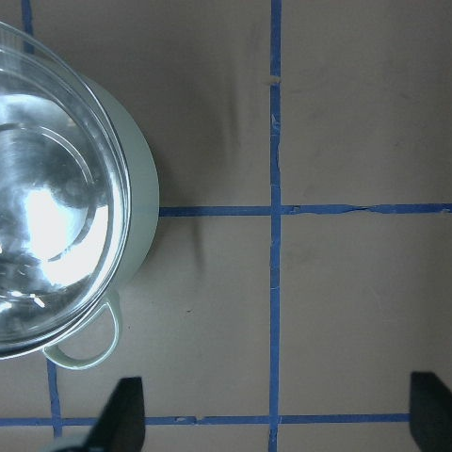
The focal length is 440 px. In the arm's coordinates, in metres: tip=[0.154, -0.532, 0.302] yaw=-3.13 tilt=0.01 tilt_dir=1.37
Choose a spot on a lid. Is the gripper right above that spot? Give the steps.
Lid: at (18, 113)
Going straight down, the gripper lands at: (254, 252)
Gap right in the picture ≈ -0.204 m
Gap up in the picture ≈ 0.137 m
Picture right, in the arm's axes = (cos(yaw), sin(yaw)) = (cos(-3.13), sin(-3.13)) = (-1.000, -0.012)
Picture up, in the arm's axes = (-sin(yaw), cos(yaw)) = (0.012, -1.000)
Move = gap right · picture right + gap up · picture up = -0.204 · (-1.000, -0.012) + 0.137 · (0.012, -1.000) = (0.206, -0.135) m
New position = tip + move = (0.154, -0.532) + (0.206, -0.135) = (0.360, -0.667) m
Distance to move = √(0.206² + (-0.135)²) = 0.246 m
Lined up (within 0.02 m)? 0.246 ≥ 0.02, so no
